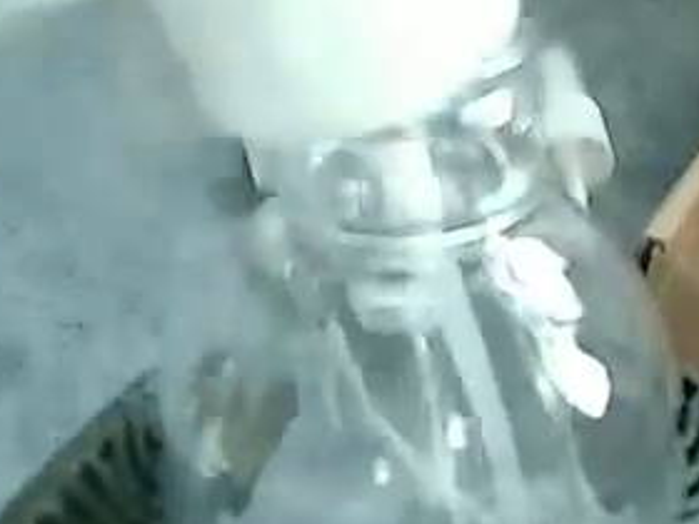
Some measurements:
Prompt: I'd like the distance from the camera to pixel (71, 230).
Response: About 29.0 cm

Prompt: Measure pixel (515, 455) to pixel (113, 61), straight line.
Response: About 25.5 cm

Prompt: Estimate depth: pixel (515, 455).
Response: About 9.4 cm

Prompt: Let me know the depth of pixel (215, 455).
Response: About 10.1 cm

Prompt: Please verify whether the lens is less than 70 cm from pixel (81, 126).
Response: Yes

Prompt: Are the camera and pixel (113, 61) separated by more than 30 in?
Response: No

